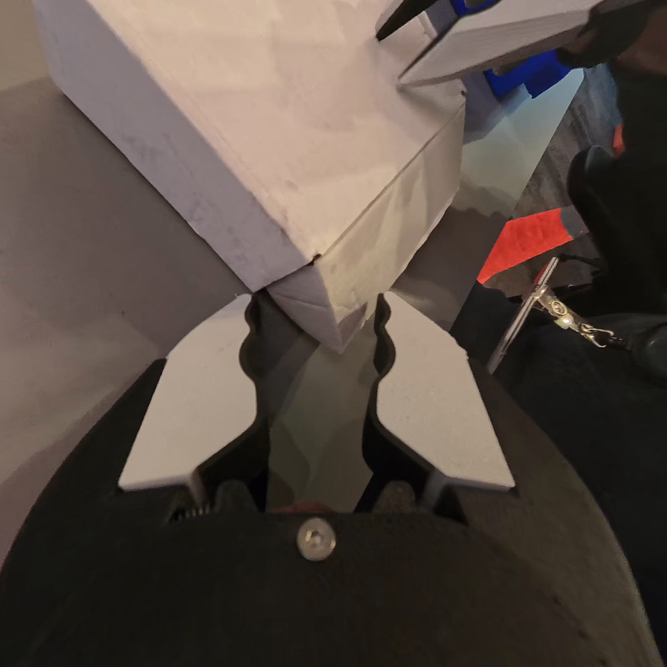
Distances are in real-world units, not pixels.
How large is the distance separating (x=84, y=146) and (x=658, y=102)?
333mm

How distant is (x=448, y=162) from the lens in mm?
173

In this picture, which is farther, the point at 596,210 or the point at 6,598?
the point at 596,210

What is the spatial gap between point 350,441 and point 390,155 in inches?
5.46

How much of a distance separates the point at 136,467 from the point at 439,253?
0.224m

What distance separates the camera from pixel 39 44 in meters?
0.106

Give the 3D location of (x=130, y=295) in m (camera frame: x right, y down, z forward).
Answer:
(-0.079, -0.015, 0.116)

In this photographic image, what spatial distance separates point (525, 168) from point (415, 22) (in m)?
0.246

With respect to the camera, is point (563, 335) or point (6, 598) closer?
point (6, 598)

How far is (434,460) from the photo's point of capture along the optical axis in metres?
0.066

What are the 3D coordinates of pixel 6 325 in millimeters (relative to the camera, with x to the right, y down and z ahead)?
(-106, -3, 95)

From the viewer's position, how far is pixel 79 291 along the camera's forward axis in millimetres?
107

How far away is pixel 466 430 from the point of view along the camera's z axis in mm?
73

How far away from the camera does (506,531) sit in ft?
0.185

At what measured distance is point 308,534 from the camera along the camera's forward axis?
5.2 centimetres

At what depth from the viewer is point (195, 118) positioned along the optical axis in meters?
0.084

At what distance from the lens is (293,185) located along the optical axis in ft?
0.331

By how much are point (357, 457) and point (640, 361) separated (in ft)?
0.534

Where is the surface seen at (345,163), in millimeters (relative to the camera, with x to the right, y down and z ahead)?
(4, -65, 116)

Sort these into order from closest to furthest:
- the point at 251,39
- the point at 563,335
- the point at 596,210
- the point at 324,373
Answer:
the point at 251,39 → the point at 324,373 → the point at 563,335 → the point at 596,210

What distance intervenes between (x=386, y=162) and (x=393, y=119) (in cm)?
2.3

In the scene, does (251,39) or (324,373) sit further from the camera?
(324,373)

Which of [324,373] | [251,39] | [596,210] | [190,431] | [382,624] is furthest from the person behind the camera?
[596,210]
